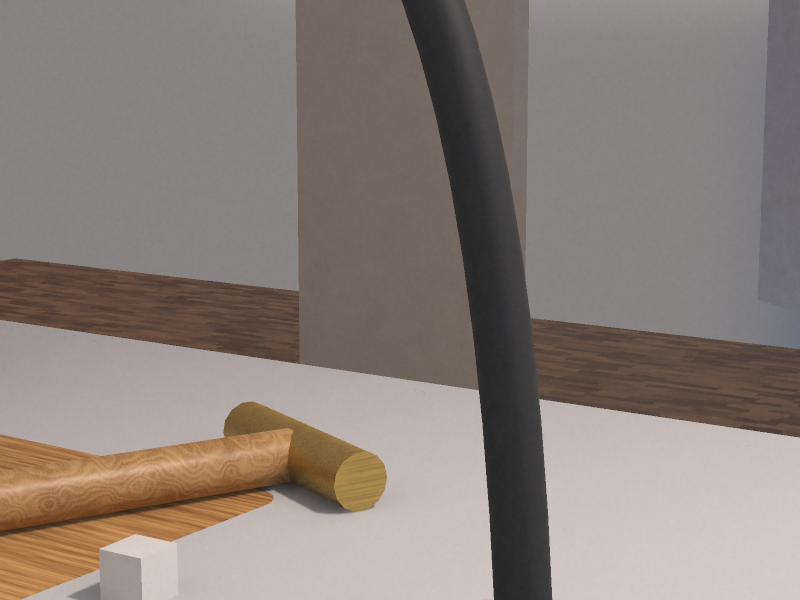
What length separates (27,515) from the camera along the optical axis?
0.657 metres

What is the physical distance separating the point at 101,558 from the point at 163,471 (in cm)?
10.8

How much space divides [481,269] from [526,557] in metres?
0.066

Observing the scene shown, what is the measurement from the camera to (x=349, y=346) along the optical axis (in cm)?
336.0

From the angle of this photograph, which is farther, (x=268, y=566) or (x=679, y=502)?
(x=679, y=502)

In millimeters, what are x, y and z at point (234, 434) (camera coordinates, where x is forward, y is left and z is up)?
(765, 80, -65)

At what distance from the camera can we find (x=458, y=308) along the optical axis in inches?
125.70

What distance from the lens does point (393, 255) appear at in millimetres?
3263

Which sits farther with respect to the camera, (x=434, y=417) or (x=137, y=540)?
(x=434, y=417)

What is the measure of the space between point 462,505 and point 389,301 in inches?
101.83

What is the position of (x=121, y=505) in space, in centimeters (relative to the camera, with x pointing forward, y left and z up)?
(68.1, 12.0, -8.9)

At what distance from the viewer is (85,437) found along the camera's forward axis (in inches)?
32.14

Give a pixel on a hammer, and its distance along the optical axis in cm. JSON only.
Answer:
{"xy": [196, 472], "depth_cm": 69.5}

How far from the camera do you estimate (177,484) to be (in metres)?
0.690

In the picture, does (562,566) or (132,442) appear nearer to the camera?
(562,566)

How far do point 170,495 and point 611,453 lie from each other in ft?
0.743

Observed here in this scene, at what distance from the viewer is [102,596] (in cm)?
58.3

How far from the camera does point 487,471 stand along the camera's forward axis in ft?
1.172
